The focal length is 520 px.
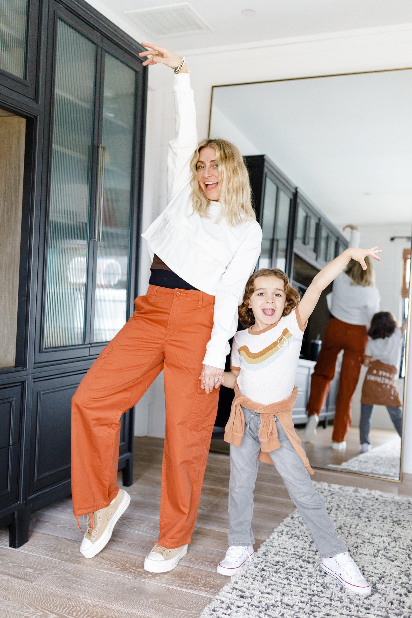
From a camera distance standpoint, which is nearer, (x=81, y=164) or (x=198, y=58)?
(x=81, y=164)

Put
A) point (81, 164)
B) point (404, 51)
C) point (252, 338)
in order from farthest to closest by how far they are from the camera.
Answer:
point (404, 51)
point (81, 164)
point (252, 338)

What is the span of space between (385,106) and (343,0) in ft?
1.93

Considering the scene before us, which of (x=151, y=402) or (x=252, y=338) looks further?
(x=151, y=402)

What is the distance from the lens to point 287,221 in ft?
10.4

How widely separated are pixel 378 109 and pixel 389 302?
108cm

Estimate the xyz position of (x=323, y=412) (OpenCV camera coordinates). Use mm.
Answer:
(688, 608, 3035)

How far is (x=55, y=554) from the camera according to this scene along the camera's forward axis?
5.88 feet

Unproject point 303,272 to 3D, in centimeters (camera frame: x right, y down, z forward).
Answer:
(58, -22, 310)

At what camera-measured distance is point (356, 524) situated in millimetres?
2131

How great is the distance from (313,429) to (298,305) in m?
1.46

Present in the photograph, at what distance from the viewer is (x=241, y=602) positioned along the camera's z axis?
4.97 feet

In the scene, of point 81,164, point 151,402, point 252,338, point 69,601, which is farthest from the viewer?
point 151,402

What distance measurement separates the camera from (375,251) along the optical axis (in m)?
1.70

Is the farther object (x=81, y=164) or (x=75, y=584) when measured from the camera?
(x=81, y=164)

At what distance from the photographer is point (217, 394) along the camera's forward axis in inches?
72.0

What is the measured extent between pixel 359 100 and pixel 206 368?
80.0 inches

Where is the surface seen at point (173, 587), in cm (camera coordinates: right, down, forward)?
(-10, 87, 162)

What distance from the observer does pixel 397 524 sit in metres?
2.16

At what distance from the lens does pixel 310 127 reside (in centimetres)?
303

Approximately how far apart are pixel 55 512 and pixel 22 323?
832mm

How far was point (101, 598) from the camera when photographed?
5.03 ft

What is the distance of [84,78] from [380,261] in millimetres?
1837
